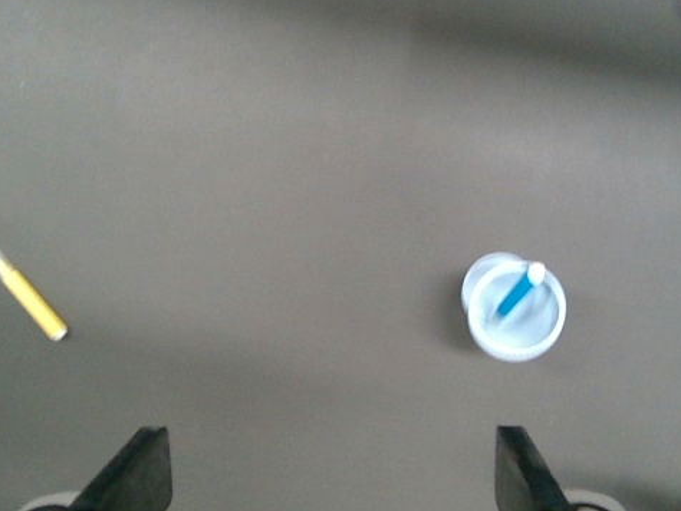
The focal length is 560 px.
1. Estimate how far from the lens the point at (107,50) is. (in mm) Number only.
645
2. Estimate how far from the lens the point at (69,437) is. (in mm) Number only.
695
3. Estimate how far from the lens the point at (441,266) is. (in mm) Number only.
616
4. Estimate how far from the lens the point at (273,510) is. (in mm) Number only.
668
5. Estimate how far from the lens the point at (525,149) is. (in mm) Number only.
593
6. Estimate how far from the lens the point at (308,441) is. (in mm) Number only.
654
